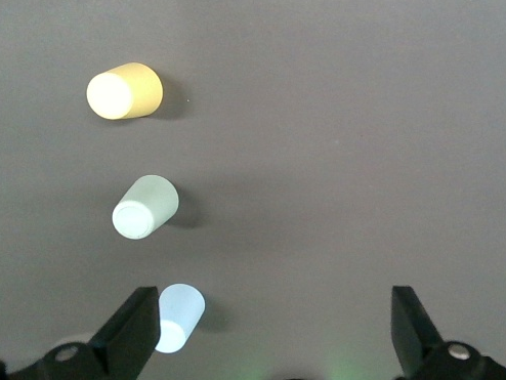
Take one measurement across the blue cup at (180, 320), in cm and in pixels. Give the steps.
True size: about 10.3 cm
Edges: (178, 350), (183, 284)
Size in pixels = sqrt((183 - 178)^2 + (350 - 284)^2) = 66 px
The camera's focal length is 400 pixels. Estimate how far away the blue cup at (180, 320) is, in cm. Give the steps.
Depth = focal length * true size / size in pixels = 400 * 10.3 / 66 = 62.4 cm
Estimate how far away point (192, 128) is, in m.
0.58
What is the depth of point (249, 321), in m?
0.67
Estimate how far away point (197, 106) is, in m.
0.57
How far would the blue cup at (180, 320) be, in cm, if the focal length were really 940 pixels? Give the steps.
Depth = focal length * true size / size in pixels = 940 * 10.3 / 66 = 146.7 cm
